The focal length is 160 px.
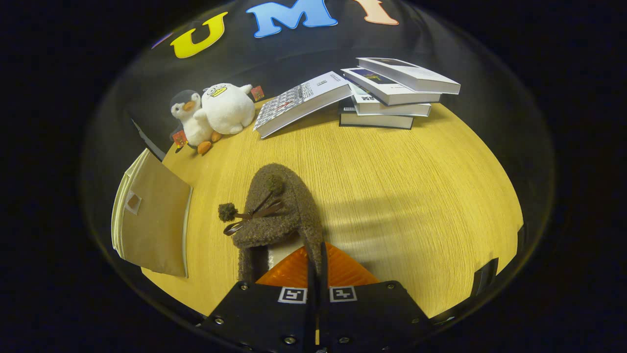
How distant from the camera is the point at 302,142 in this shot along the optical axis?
1.066 feet

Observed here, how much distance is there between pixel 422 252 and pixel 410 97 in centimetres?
30.3

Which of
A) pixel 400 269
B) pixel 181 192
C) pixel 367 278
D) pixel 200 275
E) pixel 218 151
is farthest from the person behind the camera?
pixel 218 151

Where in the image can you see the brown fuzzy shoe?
[279, 211]

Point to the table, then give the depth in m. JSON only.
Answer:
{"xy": [392, 196], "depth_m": 0.226}

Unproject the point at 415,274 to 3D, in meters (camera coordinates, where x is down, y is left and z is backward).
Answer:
(0.142, -0.131, -0.152)

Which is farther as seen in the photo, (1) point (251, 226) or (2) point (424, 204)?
(2) point (424, 204)

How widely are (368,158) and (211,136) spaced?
1.491 feet

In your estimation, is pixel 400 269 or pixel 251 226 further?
pixel 400 269

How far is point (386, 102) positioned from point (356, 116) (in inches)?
2.94

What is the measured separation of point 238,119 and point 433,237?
1.759 ft

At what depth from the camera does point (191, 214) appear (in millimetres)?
282

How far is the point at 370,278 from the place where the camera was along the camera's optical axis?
0.269 ft

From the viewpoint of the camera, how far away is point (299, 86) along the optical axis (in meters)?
0.396

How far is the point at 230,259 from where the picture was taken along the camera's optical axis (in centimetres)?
21.2

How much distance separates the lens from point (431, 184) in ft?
0.716

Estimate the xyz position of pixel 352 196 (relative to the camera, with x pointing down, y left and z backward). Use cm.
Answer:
(2.5, -5.3, -24.1)

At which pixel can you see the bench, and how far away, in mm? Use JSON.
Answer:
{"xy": [392, 171], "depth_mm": 247}

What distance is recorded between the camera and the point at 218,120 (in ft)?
1.153

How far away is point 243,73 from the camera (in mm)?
481
